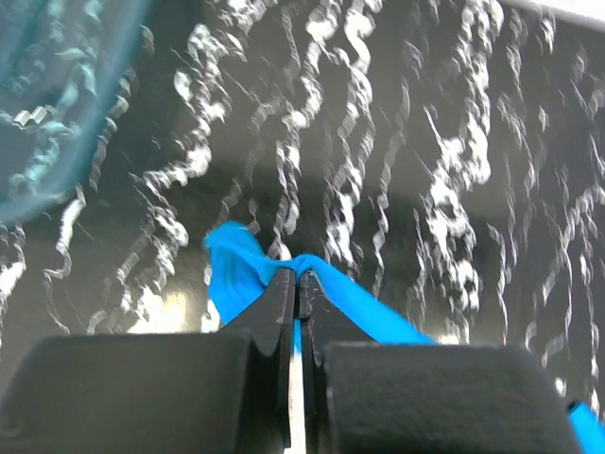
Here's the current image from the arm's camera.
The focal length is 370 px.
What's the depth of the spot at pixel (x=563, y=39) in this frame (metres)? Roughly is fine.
0.42 m

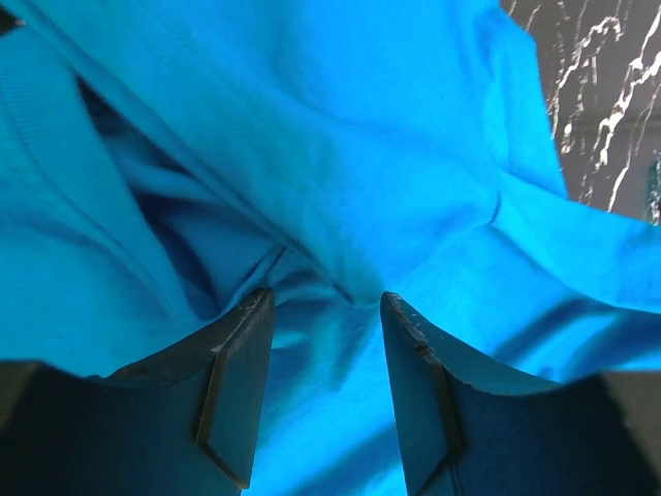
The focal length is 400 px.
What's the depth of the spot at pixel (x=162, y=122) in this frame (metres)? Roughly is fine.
0.11 m

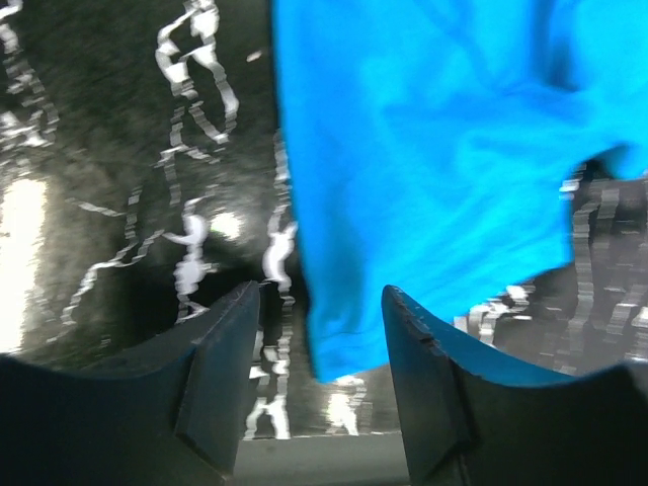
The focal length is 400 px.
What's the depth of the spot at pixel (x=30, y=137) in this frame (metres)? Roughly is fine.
0.12 m

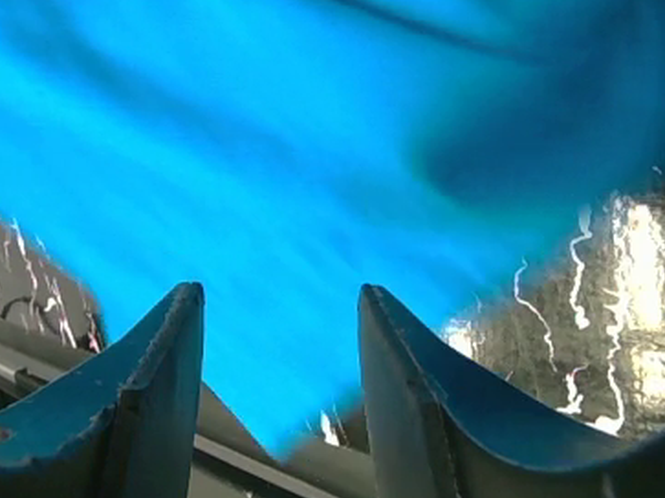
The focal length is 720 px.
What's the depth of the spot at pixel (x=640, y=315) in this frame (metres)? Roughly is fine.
0.18 m

